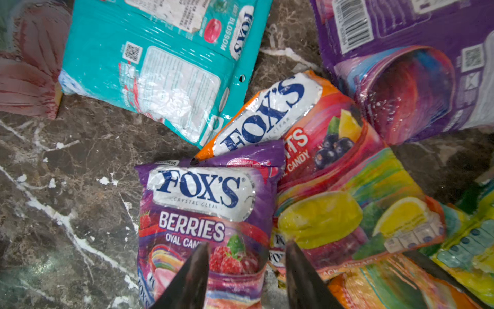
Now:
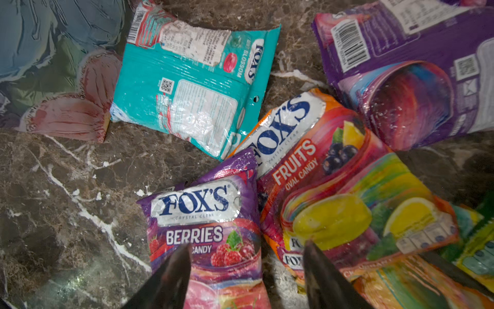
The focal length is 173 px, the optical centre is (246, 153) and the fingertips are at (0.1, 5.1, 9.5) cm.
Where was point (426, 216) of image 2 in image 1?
[417, 217]
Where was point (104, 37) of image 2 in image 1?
out of view
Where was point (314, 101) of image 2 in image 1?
[309, 84]
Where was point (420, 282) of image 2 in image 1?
[399, 277]
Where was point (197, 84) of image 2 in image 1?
[172, 54]
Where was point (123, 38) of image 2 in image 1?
out of view
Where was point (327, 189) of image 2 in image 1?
[317, 185]
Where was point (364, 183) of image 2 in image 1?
[358, 181]
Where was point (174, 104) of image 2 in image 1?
[142, 77]
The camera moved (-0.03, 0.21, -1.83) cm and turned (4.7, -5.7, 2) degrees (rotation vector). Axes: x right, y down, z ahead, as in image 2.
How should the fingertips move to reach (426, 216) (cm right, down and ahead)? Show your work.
Match in image 1: (417, 217)
Lens distortion: small
Corrected for the turn = (417, 217) rotated by (-4.7, 5.7, -2) degrees = (465, 235)
Shift in x = 465 - 426 = 39 px
Pixels from centre = 465 - 246 = 219 px
Depth = (focal length * move right - pixels from centre * move ahead) / shift = (173 * (-0.03) - 219 * (-1.83)) / 39 = (-5.19 - (-400.77)) / 39 = 395.58 / 39 = 10.1 cm
Right of the camera ≈ 10.6 cm
Down from the camera ≈ 3.5 cm
Offset = (right, down, depth) - fingertips = (10.6, 3.5, 10.1) - (0.1, 5.1, 9.5) = (10.5, -1.6, 0.6) cm
Is that point where the fingertips would close? no
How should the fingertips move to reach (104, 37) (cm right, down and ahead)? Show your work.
Match in image 1: out of view, so can't triangulate
Depth ≈ 18.9 cm
Right of the camera ≈ -15.6 cm
Down from the camera ≈ -11.9 cm
Offset = (right, down, depth) - fingertips = (-15.6, -11.9, 18.9) - (0.1, 5.1, 9.5) = (-15.7, -17.0, 9.4) cm
Is that point where the fingertips would close? no
